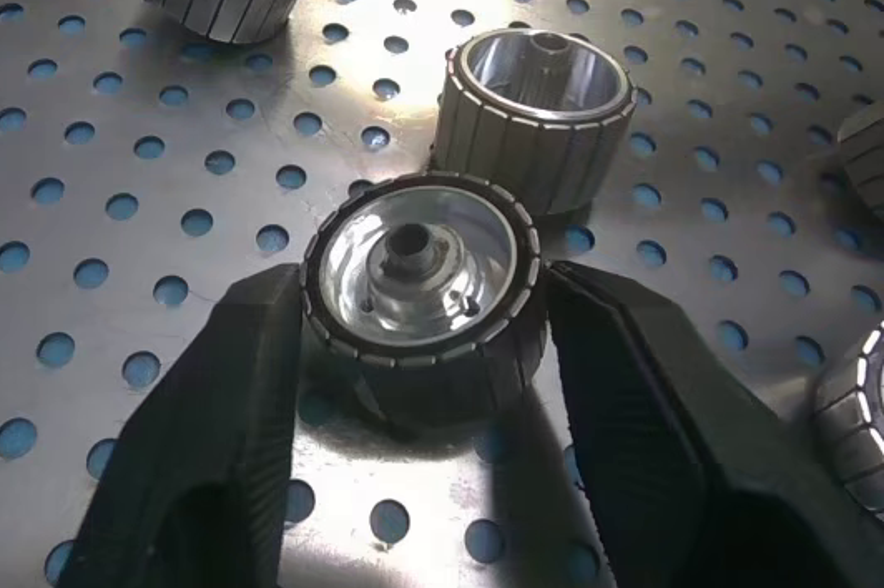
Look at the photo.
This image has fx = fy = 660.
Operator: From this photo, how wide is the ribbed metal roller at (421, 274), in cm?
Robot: 3.5 cm
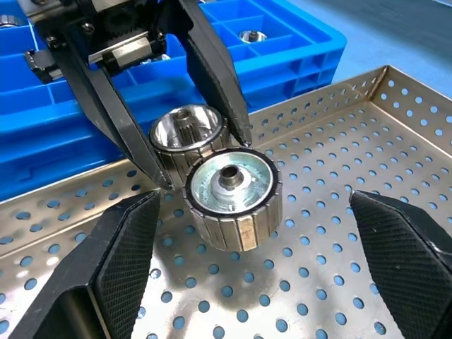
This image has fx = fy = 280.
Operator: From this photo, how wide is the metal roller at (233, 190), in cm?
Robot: 3.4 cm
